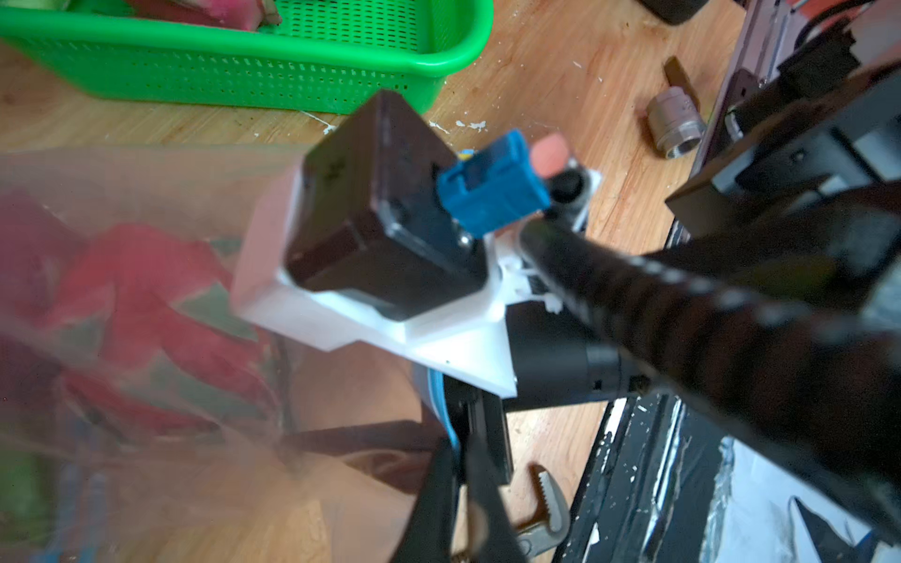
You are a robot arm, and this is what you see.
- horizontal and vertical TCP correction for the green basket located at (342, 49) (cm): left 7.6, up 11.7
- the green basket approach depth from the fingertips (cm): 19.0
